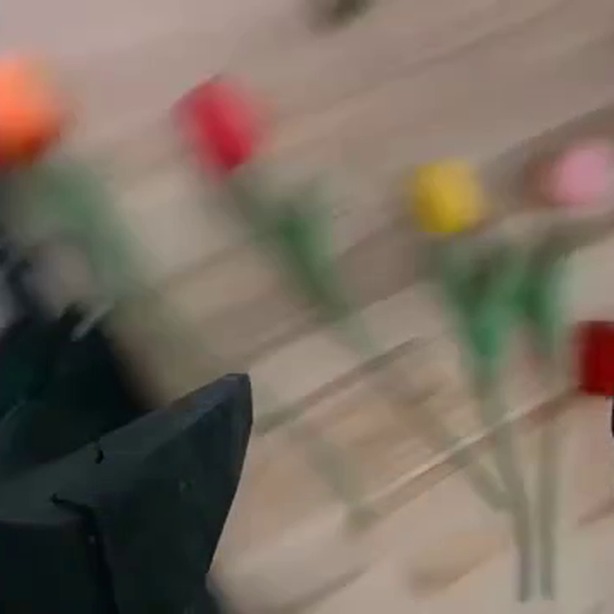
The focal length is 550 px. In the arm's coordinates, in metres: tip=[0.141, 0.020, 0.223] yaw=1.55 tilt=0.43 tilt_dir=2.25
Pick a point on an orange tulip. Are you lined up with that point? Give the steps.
Orange tulip: at (4, 110)
Going straight down, the gripper lands at: (281, 314)
Offset right in the picture ≈ -0.132 m
Offset up in the picture ≈ 0.103 m
Picture right, in the arm's axes = (cos(yaw), sin(yaw)) = (cos(1.55), sin(1.55)) = (0.021, 1.000)
Picture up, in the arm's axes = (-sin(yaw), cos(yaw)) = (-1.000, 0.021)
Move = offset right × picture right + offset up × picture up = -0.132 × (0.021, 1.000) + 0.103 × (-1.000, 0.021) = (-0.106, -0.130) m
Target = tip + move = (0.141, 0.020) + (-0.106, -0.130) = (0.035, -0.110) m
Distance to move = √((-0.106)² + (-0.130)²) = 0.168 m
Lined up (within 0.02 m)? 0.168 ≥ 0.02, so no
